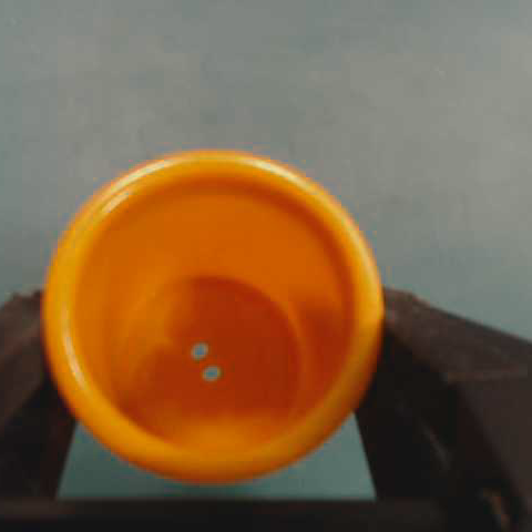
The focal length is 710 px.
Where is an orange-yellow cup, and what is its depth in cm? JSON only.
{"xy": [212, 316], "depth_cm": 15.6}
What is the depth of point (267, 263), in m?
0.15
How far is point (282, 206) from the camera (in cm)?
13.0
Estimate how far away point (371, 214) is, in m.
0.23
